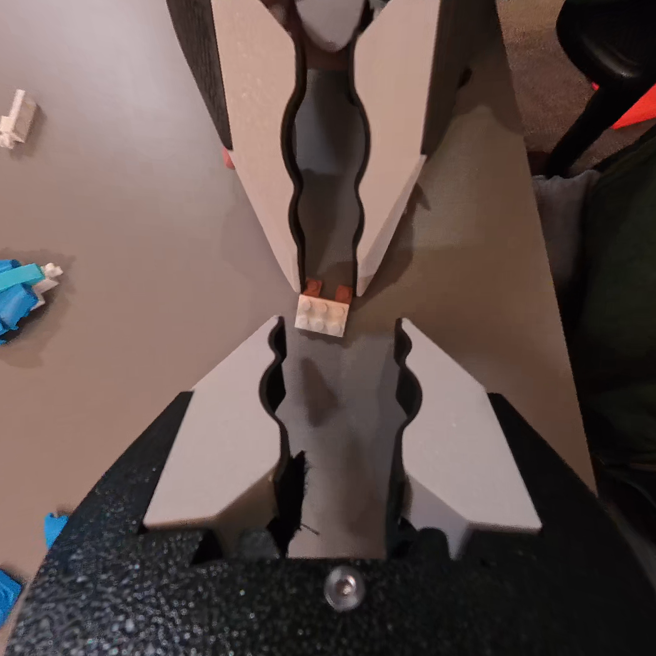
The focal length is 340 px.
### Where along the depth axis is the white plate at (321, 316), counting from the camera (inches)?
6.4 in.

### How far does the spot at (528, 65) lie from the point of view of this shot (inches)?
39.0 in.

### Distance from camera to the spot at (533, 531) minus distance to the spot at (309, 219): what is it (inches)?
-4.8 in.

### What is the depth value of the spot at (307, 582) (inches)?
1.9 in.

